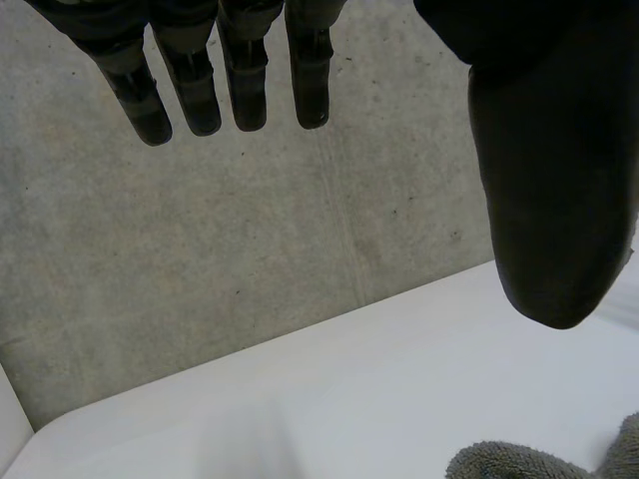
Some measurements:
Input: The spot at (271, 95) further away than the spot at (152, 431)?
Output: Yes.
Input: The spot at (57, 221) further away than the spot at (306, 309)?
Output: No.
Input: Is the spot at (121, 118) nearer than 50 inches to the camera or not?
Output: Yes.
